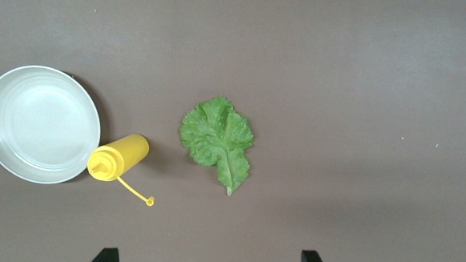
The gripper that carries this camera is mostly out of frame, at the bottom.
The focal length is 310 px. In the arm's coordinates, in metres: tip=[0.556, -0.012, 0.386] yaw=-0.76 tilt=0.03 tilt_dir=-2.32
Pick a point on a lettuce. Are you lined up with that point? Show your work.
Lettuce: pixel (218, 141)
Spot straight below the gripper: (224, 148)
Gap right in the picture ≈ -0.011 m
Gap up in the picture ≈ 0.012 m
Picture right, in the arm's axes = (cos(yaw), sin(yaw)) = (cos(-0.76), sin(-0.76)) = (0.725, -0.689)
Picture up, in the arm's axes = (-sin(yaw), cos(yaw)) = (0.689, 0.725)
Move = gap right × picture right + gap up × picture up = -0.011 × (0.725, -0.689) + 0.012 × (0.689, 0.725) = (0.000, 0.016) m
New position = tip + move = (0.556, -0.012) + (0.000, 0.016) = (0.556, 0.004) m
Length of the move = √(0.000² + 0.016²) = 0.016 m
Lined up (within 0.02 m)? 0.016 < 0.02, so yes
